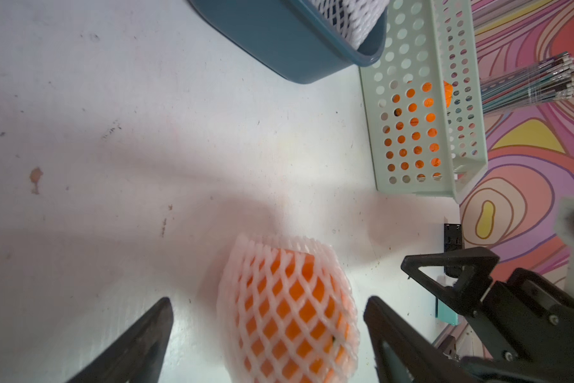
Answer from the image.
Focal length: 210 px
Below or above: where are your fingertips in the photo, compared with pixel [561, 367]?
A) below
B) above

B

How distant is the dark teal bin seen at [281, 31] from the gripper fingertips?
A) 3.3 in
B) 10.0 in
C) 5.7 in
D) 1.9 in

C

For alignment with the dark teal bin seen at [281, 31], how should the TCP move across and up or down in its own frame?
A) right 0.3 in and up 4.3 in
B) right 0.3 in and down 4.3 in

A

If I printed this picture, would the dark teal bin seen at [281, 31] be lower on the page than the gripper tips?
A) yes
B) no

B

